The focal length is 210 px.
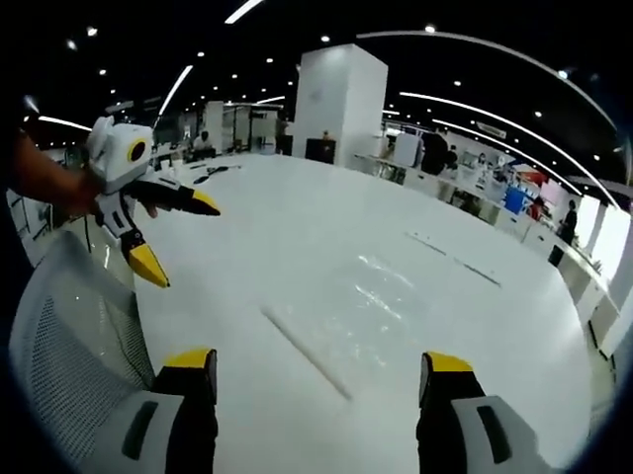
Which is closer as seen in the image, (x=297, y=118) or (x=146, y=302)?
(x=146, y=302)

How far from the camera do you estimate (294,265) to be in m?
0.355

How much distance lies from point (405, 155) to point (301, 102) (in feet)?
5.628

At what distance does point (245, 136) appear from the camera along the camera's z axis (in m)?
4.918

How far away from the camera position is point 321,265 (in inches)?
14.30

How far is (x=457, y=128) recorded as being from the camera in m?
4.131

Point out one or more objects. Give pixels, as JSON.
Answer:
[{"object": "mesh chair", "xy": [70, 336]}]

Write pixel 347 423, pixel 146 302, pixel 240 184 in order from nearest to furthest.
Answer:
pixel 347 423 → pixel 146 302 → pixel 240 184

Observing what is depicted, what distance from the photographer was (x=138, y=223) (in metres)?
0.429

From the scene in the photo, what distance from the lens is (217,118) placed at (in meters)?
4.199

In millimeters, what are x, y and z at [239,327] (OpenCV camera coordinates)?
(-96, 91, 234)

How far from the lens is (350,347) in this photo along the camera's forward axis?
22.9 cm

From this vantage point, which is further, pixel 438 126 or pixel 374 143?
pixel 438 126

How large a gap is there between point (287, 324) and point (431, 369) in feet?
0.647

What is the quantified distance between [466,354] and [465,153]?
6.328 metres

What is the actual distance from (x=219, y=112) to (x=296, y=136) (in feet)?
10.986

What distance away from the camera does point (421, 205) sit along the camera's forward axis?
2.552 feet

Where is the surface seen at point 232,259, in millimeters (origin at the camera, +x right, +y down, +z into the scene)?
(-149, 10, 349)
